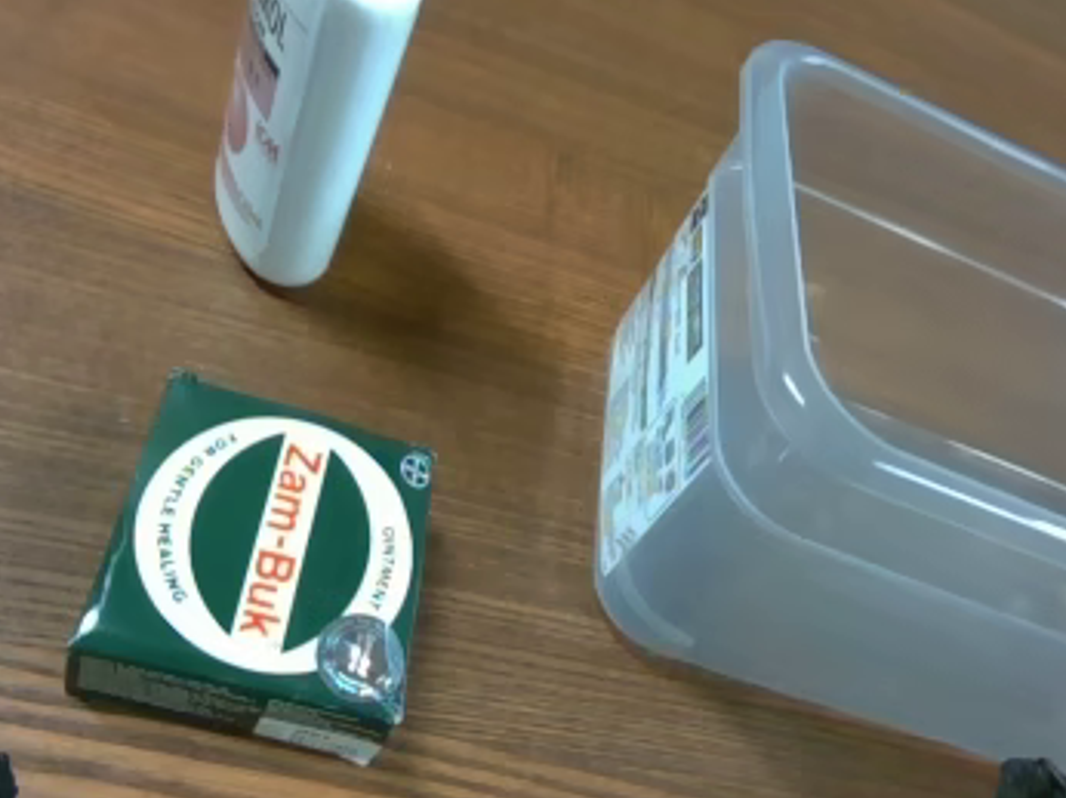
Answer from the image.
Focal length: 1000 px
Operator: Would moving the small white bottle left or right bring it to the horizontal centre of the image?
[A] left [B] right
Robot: B
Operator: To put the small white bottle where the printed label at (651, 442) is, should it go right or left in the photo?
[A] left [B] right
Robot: B
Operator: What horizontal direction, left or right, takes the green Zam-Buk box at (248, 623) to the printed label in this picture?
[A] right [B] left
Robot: A
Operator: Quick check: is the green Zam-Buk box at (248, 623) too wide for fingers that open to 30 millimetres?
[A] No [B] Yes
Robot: B
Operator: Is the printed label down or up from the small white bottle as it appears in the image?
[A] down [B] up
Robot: A
